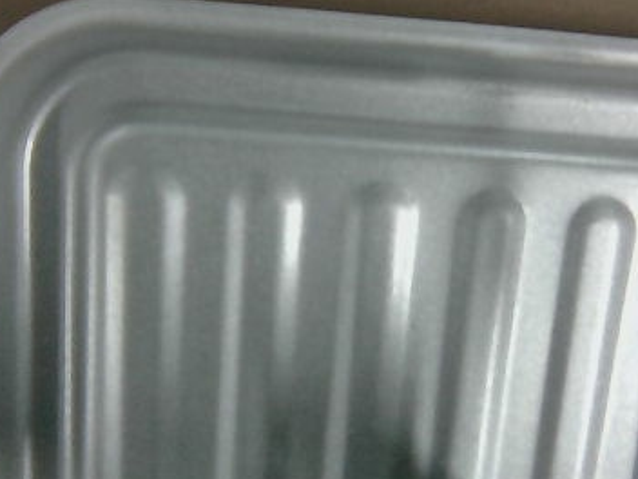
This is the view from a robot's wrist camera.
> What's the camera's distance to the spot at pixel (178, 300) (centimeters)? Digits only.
15.0
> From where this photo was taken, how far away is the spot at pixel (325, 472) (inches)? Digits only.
6.2
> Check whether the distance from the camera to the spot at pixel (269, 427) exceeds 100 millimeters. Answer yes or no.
Yes.
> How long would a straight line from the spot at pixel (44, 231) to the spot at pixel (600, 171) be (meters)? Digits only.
0.098
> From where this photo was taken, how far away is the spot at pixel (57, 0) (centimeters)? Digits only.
14.2
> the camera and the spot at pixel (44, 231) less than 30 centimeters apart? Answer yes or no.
Yes.
